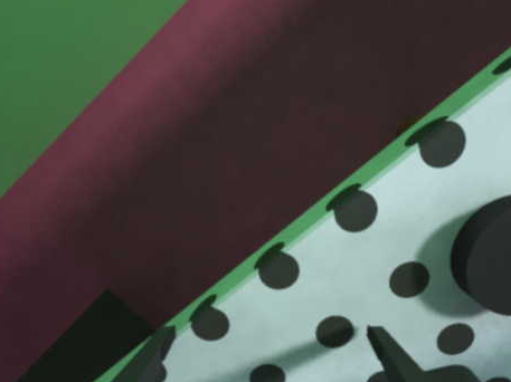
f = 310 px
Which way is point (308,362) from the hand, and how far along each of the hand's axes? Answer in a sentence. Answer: Along the gripper's own axes, point (308,362) is offset from the fingertips by 2.1 cm to the right, 2.4 cm down and 0.6 cm forward.
